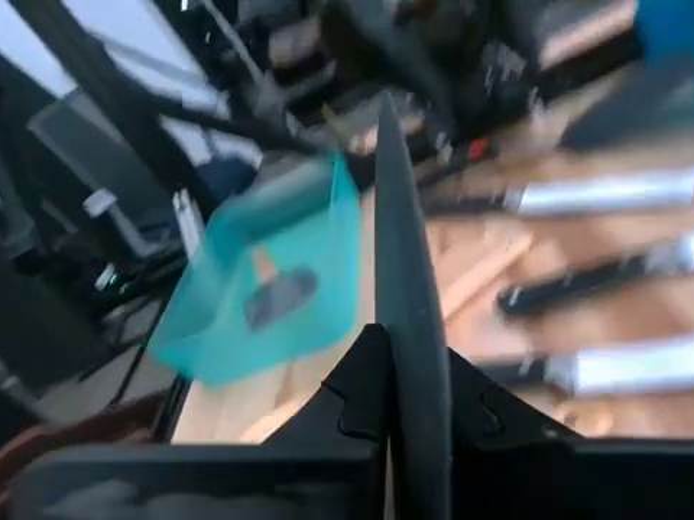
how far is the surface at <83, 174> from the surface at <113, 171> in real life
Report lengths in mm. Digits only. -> 127
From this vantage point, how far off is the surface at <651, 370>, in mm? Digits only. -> 244
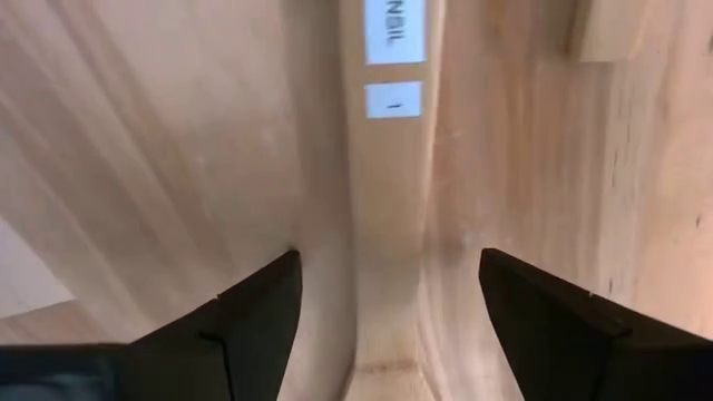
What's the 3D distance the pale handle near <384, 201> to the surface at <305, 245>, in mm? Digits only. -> 30
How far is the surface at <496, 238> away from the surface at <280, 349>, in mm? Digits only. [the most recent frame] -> 72
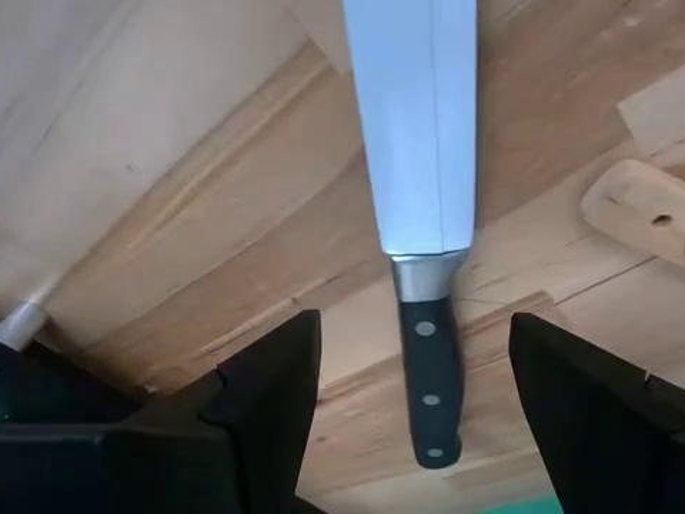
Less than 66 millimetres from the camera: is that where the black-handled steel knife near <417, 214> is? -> No.
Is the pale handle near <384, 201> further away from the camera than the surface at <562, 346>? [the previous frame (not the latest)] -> Yes.
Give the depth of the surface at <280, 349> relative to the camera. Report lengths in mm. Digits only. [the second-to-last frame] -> 85
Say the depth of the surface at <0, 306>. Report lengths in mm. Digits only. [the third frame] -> 177
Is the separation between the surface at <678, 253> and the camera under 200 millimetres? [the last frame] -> Yes.
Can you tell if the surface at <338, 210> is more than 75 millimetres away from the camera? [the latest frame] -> Yes.
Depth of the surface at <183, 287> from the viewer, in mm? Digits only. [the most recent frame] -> 160
